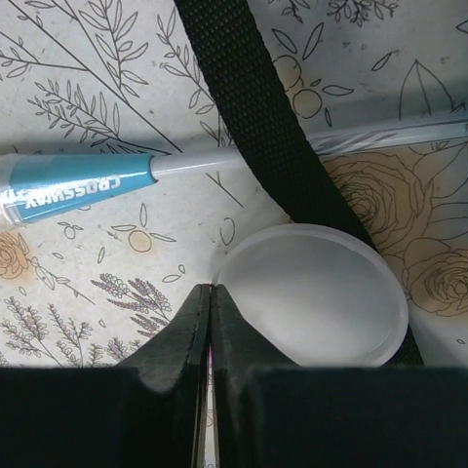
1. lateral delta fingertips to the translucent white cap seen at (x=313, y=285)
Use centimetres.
Around 3 cm right.
